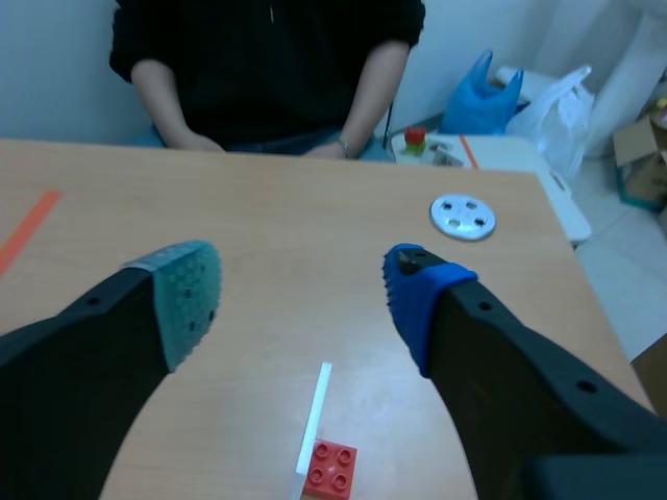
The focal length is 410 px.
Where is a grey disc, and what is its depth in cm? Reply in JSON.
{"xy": [463, 217], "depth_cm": 46.6}
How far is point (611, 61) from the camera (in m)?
1.514
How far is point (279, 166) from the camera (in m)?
0.534
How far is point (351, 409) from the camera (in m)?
0.328
